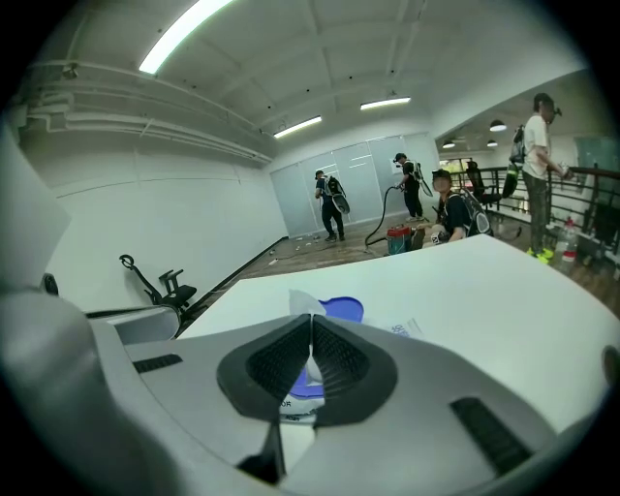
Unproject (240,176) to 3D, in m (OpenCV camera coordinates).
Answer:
(-1.914, -1.859, 3.492)

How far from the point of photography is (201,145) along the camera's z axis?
80.59 inches

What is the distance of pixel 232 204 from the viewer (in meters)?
3.141

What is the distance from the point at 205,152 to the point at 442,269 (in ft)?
13.412

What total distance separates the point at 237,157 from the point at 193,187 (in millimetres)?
1817

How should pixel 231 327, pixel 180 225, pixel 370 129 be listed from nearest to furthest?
pixel 231 327 < pixel 180 225 < pixel 370 129

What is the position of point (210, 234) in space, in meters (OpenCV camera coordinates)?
(-1.963, -0.214, 2.504)

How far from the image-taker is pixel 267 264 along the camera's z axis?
9.774ft

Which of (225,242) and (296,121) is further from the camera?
(296,121)

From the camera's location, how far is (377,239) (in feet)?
8.156

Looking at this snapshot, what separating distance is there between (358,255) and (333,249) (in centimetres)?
66.9

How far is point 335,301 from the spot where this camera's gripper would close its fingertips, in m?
0.131

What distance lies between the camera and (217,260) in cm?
254.4

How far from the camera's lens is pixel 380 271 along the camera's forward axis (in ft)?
1.168

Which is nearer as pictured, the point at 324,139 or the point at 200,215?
the point at 200,215

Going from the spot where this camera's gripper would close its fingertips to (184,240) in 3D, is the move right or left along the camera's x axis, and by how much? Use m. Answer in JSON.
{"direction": "left", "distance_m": 2.131}

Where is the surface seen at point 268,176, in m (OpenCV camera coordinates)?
(-1.465, -2.348, 4.587)

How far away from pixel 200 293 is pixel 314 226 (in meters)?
3.642

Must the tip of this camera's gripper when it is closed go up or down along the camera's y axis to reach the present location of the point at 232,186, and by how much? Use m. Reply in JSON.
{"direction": "up", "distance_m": 1.519}

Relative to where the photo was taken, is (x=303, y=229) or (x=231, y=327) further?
(x=303, y=229)

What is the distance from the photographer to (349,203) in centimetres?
428.6

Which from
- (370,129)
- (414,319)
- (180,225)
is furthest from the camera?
(370,129)

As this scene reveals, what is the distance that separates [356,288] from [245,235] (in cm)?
351.4

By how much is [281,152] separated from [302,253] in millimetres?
3475

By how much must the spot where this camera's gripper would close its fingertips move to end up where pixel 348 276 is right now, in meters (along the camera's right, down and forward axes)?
(0.105, 0.030, 0.279)

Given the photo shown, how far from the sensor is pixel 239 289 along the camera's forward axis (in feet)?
1.553

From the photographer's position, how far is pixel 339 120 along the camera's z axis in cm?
350.6
